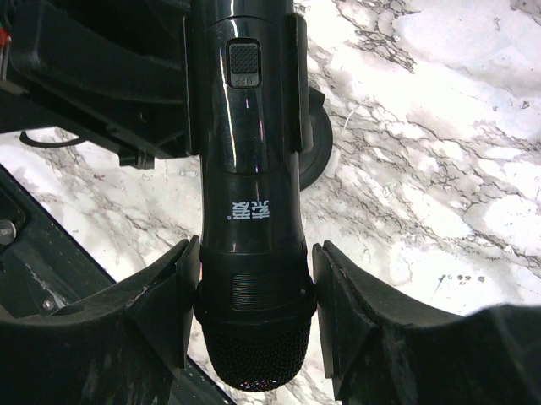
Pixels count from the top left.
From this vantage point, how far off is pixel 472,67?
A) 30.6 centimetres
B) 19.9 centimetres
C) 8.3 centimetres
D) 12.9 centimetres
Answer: A) 30.6 centimetres
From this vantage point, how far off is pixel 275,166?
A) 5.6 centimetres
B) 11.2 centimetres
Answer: B) 11.2 centimetres
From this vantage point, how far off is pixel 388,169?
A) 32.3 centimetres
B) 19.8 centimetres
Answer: A) 32.3 centimetres
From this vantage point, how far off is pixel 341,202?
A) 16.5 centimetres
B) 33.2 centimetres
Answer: B) 33.2 centimetres
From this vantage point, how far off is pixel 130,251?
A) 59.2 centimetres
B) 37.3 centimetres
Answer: B) 37.3 centimetres
